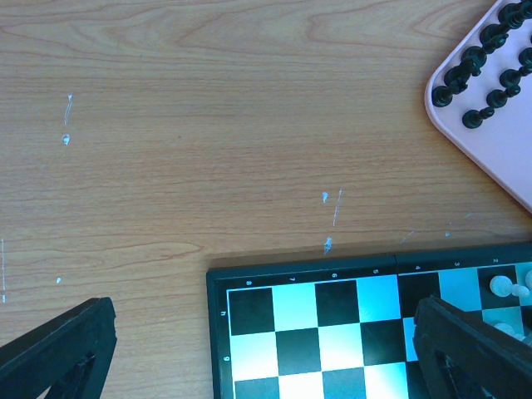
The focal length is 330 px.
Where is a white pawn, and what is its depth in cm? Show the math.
Pixel: (501, 286)
Edge pixels: (490, 286), (524, 286)
Apparent size = 524 − 490 = 34 px
Physical size ≈ 2.6 cm
Distance from the camera = focal length × physical size / apparent size = 330 × 2.6 / 34 = 25.2 cm
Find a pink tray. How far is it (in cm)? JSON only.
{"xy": [499, 145], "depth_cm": 26.9}
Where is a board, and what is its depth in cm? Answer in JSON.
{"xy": [311, 330], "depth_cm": 23.4}
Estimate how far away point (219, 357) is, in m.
0.23
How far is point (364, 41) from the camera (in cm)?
27.0
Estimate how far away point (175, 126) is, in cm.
25.4
